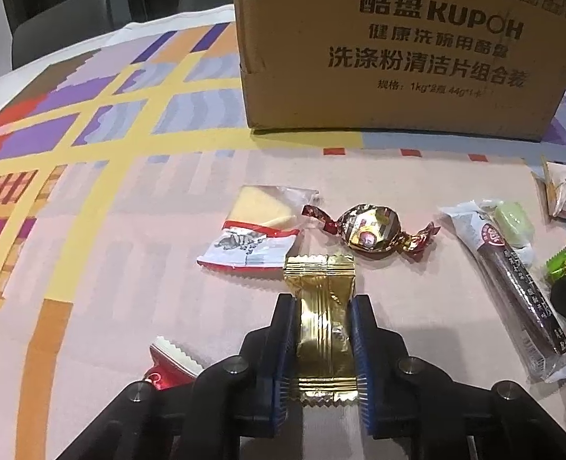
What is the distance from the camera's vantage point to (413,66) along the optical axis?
0.536 feet

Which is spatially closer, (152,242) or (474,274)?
(474,274)

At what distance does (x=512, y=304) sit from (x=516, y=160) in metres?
0.127

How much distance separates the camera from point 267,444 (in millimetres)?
100

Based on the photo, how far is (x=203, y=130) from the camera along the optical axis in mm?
224

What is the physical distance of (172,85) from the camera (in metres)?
0.282

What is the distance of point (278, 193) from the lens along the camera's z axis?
0.541 feet

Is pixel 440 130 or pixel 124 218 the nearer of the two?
pixel 124 218

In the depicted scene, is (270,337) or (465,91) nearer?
(270,337)

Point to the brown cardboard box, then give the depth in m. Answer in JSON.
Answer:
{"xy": [406, 43], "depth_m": 0.152}

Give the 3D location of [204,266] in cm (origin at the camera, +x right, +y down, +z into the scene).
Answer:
(-3.7, 1.7, 14.8)

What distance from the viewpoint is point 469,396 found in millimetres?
63

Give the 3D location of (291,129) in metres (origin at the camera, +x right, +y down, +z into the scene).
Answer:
(0.005, -0.068, 0.214)

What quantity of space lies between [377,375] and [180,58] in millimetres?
378

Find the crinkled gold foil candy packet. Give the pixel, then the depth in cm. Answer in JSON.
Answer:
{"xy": [324, 328], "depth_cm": 11.5}

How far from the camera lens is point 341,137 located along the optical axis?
205 mm

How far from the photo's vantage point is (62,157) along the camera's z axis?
0.228 m

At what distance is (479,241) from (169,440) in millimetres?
143

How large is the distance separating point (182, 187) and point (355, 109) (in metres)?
0.118
